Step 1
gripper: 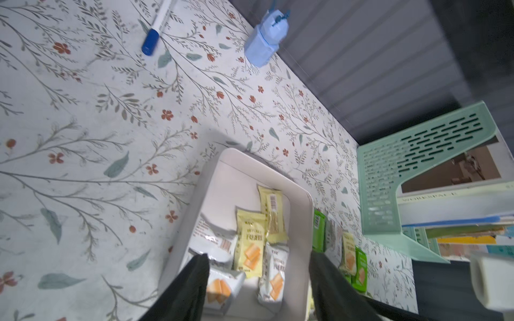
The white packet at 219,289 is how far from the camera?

214 millimeters

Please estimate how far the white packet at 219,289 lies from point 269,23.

412 millimeters

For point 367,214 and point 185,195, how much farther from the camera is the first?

236 millimeters

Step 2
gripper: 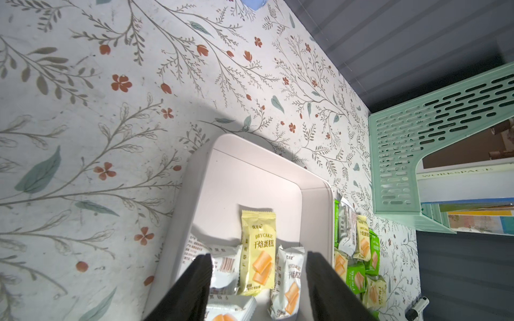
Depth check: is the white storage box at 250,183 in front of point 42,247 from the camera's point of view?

nope

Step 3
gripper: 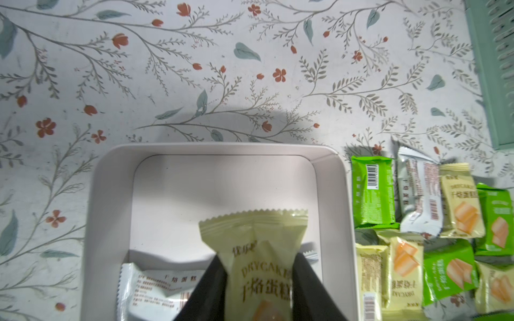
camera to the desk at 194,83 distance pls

192 millimeters

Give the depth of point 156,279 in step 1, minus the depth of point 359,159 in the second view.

-232 millimeters

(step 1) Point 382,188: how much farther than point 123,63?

232 millimeters

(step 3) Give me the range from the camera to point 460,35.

257 millimeters

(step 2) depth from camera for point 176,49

209 millimeters

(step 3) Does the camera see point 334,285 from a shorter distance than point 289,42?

yep

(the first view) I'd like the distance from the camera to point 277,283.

265 millimeters

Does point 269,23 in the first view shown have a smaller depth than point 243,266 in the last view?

nope

